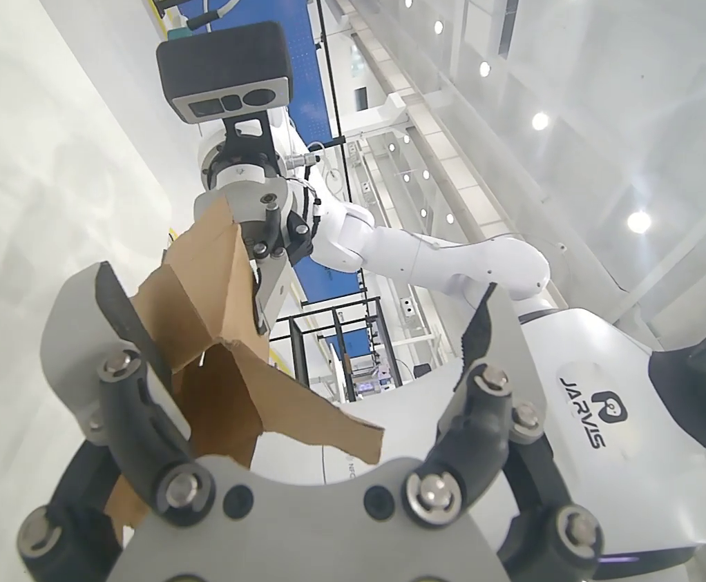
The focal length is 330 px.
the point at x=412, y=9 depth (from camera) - 5.8 metres
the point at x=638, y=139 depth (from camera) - 3.5 metres
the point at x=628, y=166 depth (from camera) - 3.7 metres
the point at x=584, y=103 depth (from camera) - 3.9 metres
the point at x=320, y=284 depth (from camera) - 4.8 metres
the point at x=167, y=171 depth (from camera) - 1.8 metres
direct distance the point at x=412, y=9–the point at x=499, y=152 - 3.4 metres
